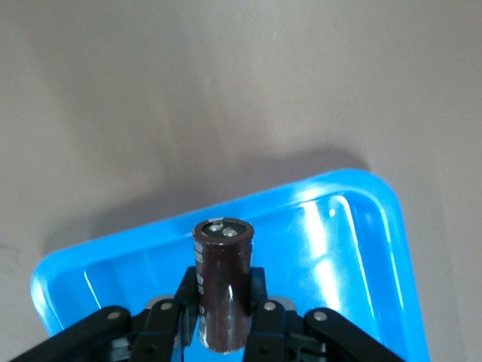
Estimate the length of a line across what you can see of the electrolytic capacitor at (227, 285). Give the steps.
True size ≈ 2.6 cm
Edge pixels: (197, 285), (250, 285)
Apparent size = 250 - 197 = 53 px
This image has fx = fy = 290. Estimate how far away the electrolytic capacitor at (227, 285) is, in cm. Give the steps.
Depth = focal length · true size / apparent size = 290 · 2.6 / 53 = 14.2 cm
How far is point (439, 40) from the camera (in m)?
0.19
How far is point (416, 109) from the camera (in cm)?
20.1
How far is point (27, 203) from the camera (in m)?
0.22
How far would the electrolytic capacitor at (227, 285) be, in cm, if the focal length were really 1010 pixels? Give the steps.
Depth = focal length · true size / apparent size = 1010 · 2.6 / 53 = 49.5 cm
